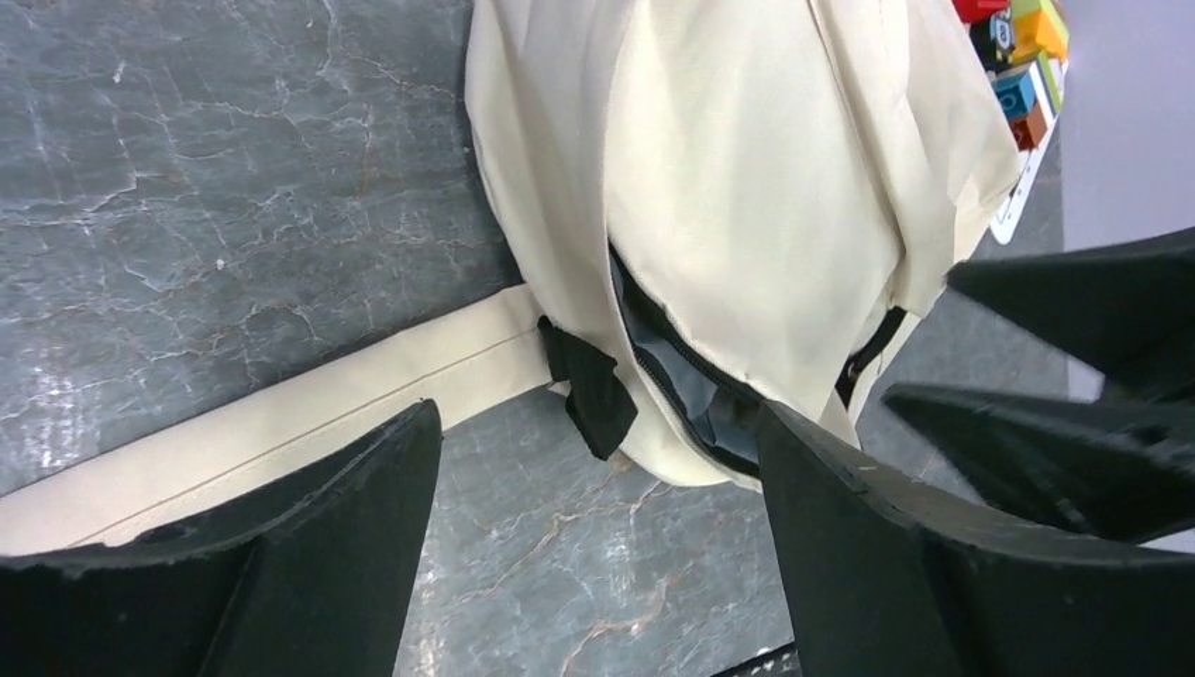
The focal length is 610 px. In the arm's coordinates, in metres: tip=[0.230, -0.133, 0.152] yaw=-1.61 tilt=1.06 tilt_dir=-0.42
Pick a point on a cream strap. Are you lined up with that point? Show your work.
Cream strap: pixel (467, 360)
Going straight down, the gripper lands at: (421, 401)
Offset right in the picture: about 0.021 m
Offset up in the picture: about 0.018 m
Picture right, in the arm's axes = (cos(yaw), sin(yaw)) = (cos(-1.61), sin(-1.61)) = (-0.039, -0.999)
Picture up, in the arm's axes = (-sin(yaw), cos(yaw)) = (0.999, -0.039)
Move = offset right * picture right + offset up * picture up = 0.021 * (-0.039, -0.999) + 0.018 * (0.999, -0.039) = (0.017, -0.022) m
Goal = tip + move = (0.230, -0.133) + (0.017, -0.022) = (0.247, -0.155) m
Length of the move = sqrt(0.017^2 + (-0.022)^2) = 0.028 m
Lined up (within 0.02 m)? 0.028 >= 0.02, so no
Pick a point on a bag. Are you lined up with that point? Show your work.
Bag: pixel (748, 162)
Going straight down, the gripper lands at: (421, 401)
Offset right in the picture: about 0.124 m
Offset up in the picture: about 0.107 m
Picture right, in the arm's axes = (cos(yaw), sin(yaw)) = (cos(-1.61), sin(-1.61)) = (-0.039, -0.999)
Picture up, in the arm's axes = (-sin(yaw), cos(yaw)) = (0.999, -0.039)
Move = offset right * picture right + offset up * picture up = 0.124 * (-0.039, -0.999) + 0.107 * (0.999, -0.039) = (0.102, -0.128) m
Goal = tip + move = (0.230, -0.133) + (0.102, -0.128) = (0.332, -0.261) m
Length of the move = sqrt(0.102^2 + (-0.128)^2) = 0.164 m
Lined up (within 0.02 m)? 0.164 >= 0.02, so no
